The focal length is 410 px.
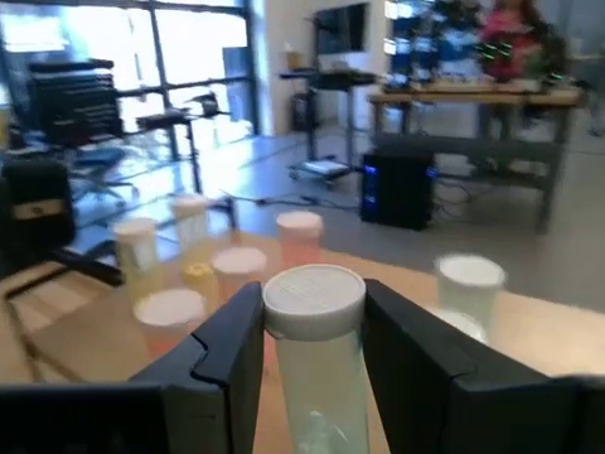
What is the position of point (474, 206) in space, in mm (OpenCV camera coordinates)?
(1259, -153, 3084)

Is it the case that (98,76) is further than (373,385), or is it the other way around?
(98,76)

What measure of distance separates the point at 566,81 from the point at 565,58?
0.632 feet

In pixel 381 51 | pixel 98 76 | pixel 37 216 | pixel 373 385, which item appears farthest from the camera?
pixel 381 51

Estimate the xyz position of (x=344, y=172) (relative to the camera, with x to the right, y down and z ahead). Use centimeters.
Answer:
(35.6, -47.1, 354.6)

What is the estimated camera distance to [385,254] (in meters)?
2.462

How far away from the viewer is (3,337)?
47.8 cm

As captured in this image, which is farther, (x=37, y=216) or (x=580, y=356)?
(x=37, y=216)

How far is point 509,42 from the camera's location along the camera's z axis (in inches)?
109.31

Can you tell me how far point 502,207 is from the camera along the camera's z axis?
9.988ft

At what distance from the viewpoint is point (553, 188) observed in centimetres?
264.3

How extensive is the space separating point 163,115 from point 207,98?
39.9 cm

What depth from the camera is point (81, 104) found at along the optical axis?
2.098 m

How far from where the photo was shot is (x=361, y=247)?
2.546 m

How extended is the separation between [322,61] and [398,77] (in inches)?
24.51

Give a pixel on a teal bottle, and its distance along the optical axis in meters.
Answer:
(316, 331), 0.091 meters

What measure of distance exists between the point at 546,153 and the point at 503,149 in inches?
9.20

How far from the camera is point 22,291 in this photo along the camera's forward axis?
0.570 metres
